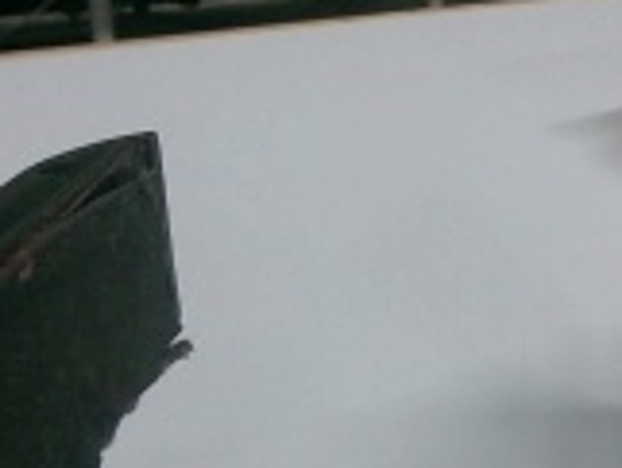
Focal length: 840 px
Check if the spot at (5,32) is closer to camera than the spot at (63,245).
no
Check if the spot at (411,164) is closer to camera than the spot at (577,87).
yes
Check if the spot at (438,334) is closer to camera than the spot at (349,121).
yes
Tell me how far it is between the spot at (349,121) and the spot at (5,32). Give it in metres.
1.886
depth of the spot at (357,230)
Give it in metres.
0.331
